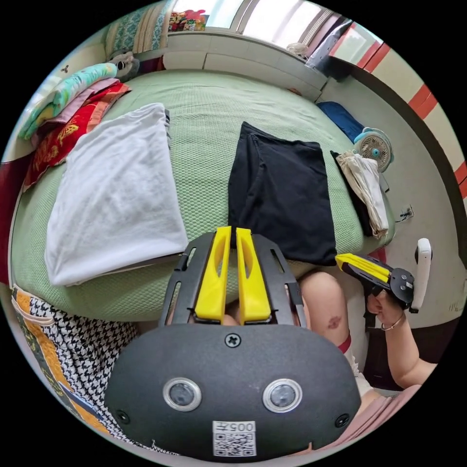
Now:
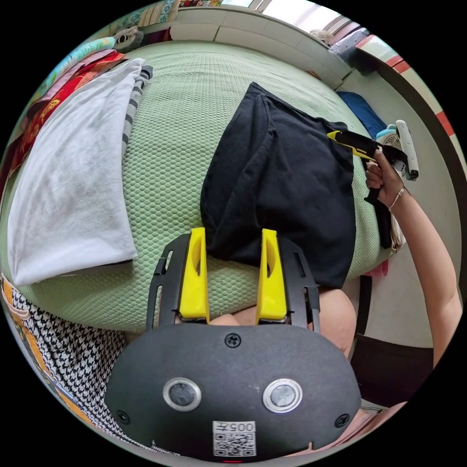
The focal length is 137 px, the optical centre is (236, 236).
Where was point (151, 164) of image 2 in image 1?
[189, 192]
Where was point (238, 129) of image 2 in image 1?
[240, 166]
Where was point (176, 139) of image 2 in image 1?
[203, 175]
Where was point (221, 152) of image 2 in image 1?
[232, 183]
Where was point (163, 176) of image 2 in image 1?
[198, 200]
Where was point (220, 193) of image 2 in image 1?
[236, 209]
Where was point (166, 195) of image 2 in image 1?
[202, 212]
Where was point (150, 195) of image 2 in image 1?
[191, 212]
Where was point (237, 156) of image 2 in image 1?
[243, 185]
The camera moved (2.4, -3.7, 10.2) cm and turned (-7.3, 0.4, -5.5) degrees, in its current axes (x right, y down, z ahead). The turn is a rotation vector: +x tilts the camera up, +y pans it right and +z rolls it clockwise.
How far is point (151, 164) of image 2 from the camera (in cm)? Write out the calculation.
Match in image 1: (189, 192)
Lens distortion: too large to triangulate
Estimated depth ≈ 14.1 cm
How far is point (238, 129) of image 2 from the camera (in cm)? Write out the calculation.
Match in image 1: (240, 166)
Lens distortion: too large to triangulate
Estimated depth ≈ 17.3 cm
